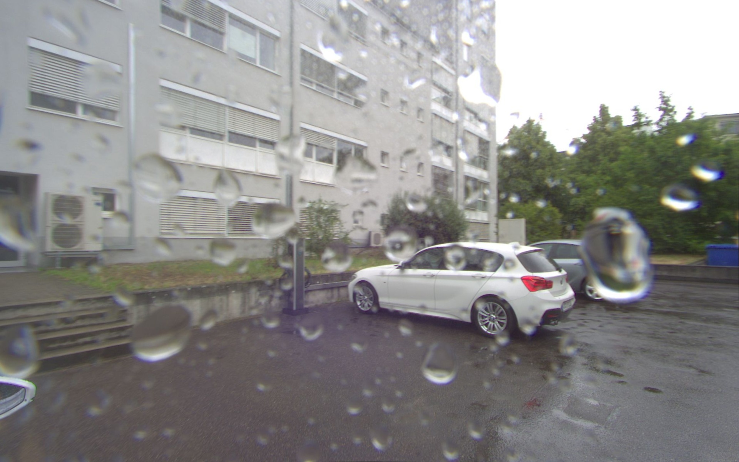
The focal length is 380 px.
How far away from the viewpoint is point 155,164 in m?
10.9

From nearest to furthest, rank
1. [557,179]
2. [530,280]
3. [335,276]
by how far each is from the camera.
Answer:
[530,280], [335,276], [557,179]

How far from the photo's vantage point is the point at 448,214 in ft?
47.1

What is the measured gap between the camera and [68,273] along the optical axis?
7.65 m

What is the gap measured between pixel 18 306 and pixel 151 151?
726 cm

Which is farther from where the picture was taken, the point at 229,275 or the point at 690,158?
the point at 690,158

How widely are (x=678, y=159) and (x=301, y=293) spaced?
21108 millimetres

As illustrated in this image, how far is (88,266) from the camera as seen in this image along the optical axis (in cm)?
888

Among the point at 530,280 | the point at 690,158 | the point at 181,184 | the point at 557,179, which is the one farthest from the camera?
the point at 557,179

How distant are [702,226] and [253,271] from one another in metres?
23.1

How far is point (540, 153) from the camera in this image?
36.6m

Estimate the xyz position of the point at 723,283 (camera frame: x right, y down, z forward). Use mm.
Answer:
(11013, 1358, 11759)

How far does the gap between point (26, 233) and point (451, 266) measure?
11134mm

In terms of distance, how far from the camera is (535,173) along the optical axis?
36.7 m

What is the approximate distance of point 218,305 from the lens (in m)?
6.63

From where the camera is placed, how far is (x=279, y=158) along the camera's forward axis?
14.4m

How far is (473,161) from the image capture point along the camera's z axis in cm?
2810

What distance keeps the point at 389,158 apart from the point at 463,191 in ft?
27.8

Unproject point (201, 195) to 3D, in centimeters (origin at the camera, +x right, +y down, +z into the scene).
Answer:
(-535, -131, 1201)

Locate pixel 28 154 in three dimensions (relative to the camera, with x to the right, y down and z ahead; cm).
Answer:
(-799, -187, 883)

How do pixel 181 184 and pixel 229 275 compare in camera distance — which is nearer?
pixel 229 275

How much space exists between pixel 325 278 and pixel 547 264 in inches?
188

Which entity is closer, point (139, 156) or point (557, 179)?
point (139, 156)
